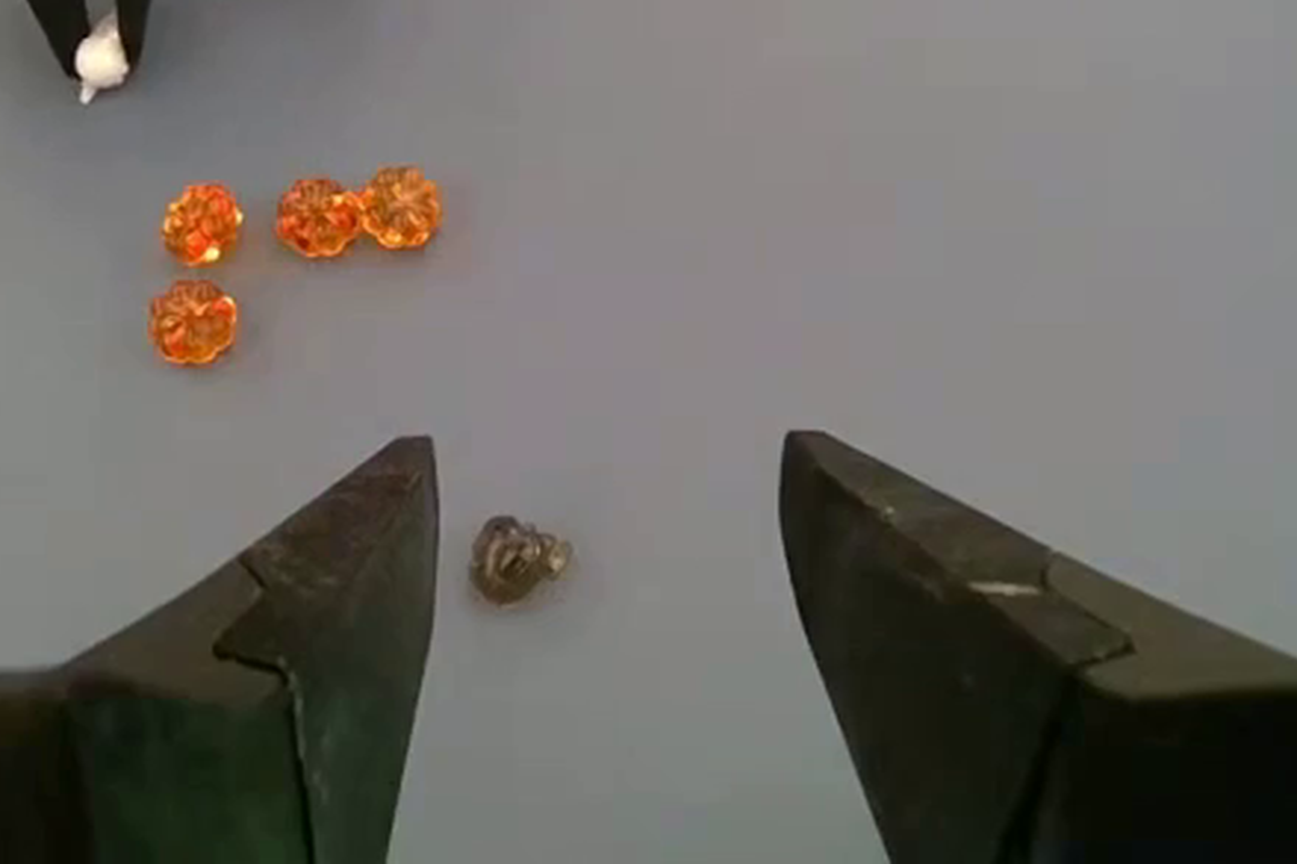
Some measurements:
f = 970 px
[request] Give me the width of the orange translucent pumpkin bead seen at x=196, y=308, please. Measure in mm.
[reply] About 22 mm
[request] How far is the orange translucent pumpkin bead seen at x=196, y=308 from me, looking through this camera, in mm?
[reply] About 255 mm
